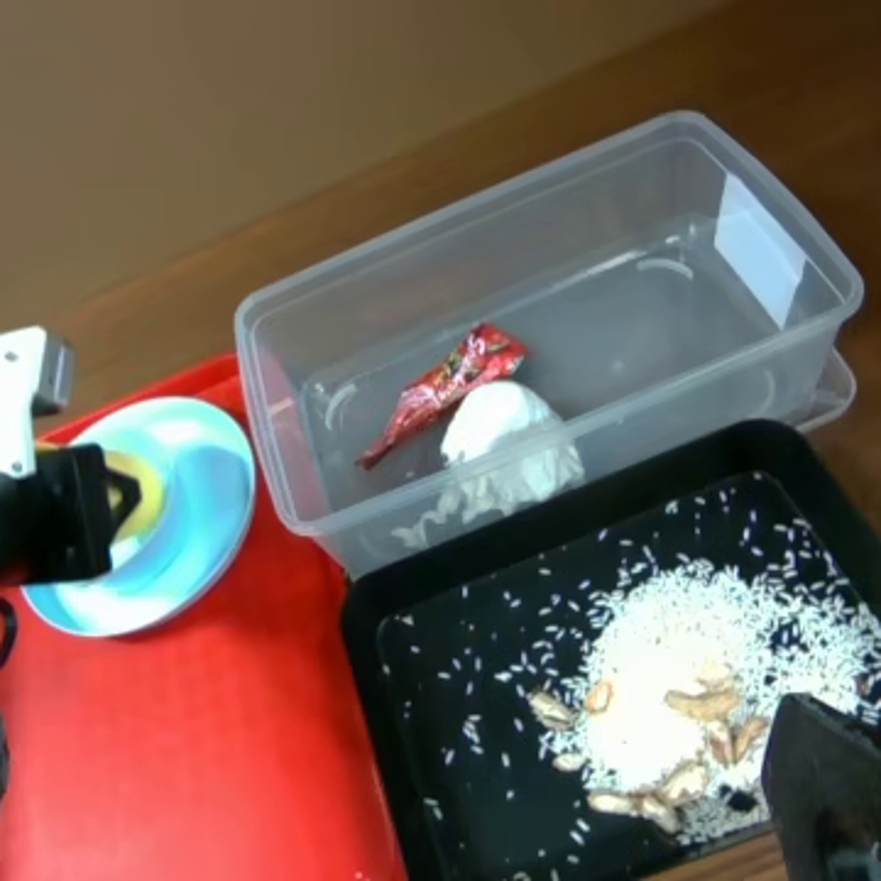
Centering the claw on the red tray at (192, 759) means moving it 0.11 m to the left and 0.29 m down.
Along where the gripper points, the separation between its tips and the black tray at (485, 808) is 0.21 m.
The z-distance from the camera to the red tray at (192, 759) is 0.46 m.
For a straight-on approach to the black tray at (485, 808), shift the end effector 0.05 m to the right and 0.27 m down.
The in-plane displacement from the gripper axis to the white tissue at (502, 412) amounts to 0.07 m to the right and 0.11 m down.
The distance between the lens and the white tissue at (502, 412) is 0.47 m.
